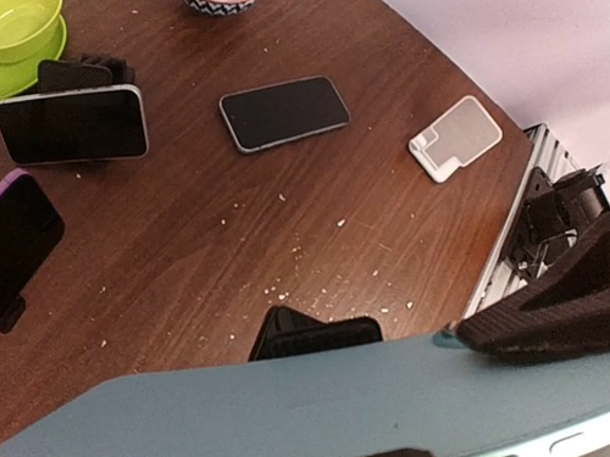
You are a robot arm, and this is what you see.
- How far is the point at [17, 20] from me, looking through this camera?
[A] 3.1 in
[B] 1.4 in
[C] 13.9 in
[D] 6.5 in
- C
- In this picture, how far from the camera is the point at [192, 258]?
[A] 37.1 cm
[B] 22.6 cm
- A
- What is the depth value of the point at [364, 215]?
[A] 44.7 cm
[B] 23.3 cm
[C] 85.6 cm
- A
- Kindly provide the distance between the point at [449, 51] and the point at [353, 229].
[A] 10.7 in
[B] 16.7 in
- B
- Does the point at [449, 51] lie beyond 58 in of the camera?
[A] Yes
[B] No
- B
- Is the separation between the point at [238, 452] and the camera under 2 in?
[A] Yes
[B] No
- B
